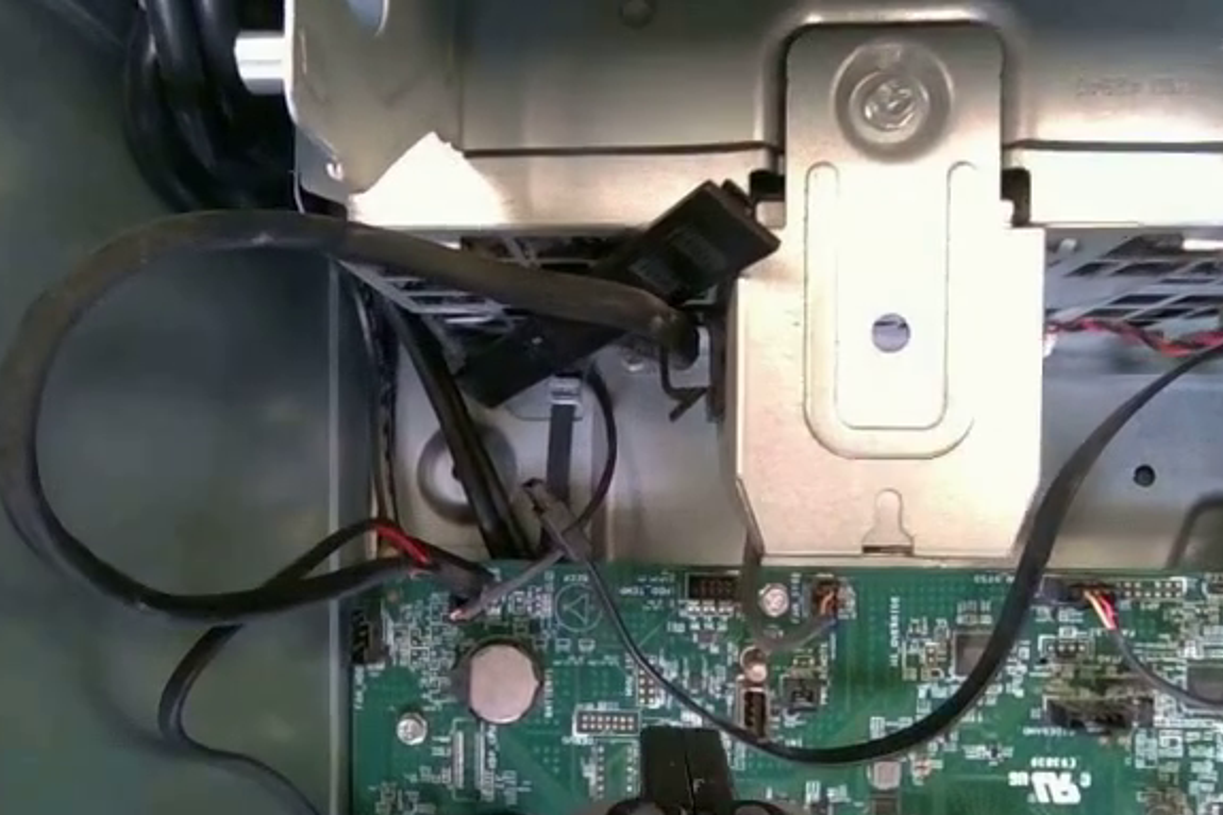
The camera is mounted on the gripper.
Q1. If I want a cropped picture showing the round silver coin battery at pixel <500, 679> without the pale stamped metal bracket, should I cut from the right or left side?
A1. Right.

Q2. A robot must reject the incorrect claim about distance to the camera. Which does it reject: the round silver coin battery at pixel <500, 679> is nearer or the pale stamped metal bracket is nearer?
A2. The round silver coin battery is nearer.

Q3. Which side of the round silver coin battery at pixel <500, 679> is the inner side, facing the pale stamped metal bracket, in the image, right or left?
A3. Right.

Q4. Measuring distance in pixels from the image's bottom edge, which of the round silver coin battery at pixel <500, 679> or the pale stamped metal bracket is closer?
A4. The round silver coin battery.

